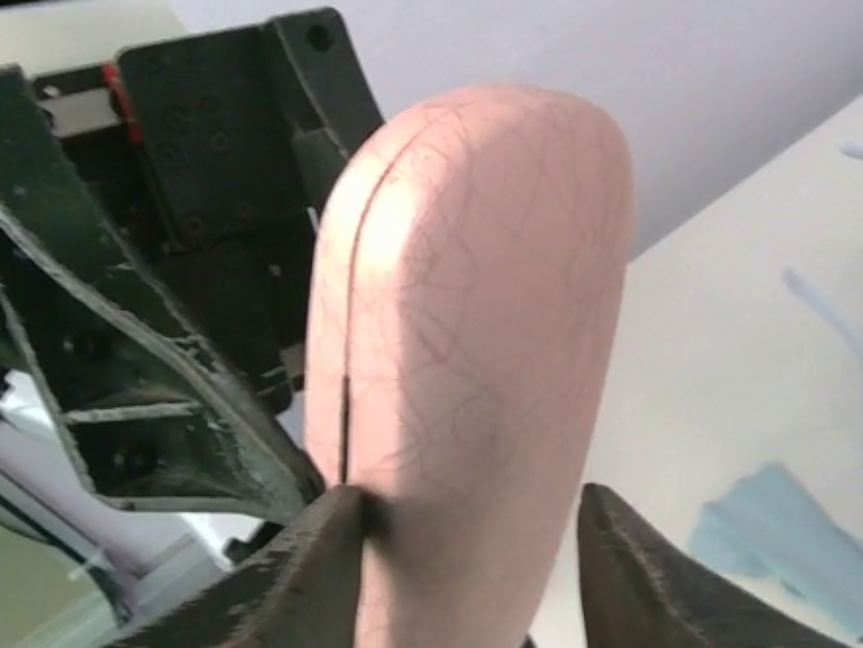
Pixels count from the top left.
In which direction and by how much should the end effector translate sideways to align with the light-blue cloth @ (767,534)?
(A) 17.3 centimeters right
(B) 17.3 centimeters left
A
Are you pointing at the pink case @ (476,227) closely enough that the miss is under 2 centimeters?
(A) No
(B) Yes
A
Along the viewing direction, how far away is the light-blue cloth?
(A) 23.0 centimeters
(B) 49.6 centimeters
B
From this vantage point, how far off is the pink case?
(A) 1.9 centimeters
(B) 12.6 centimeters
(C) 3.6 centimeters
(D) 6.7 centimeters
B
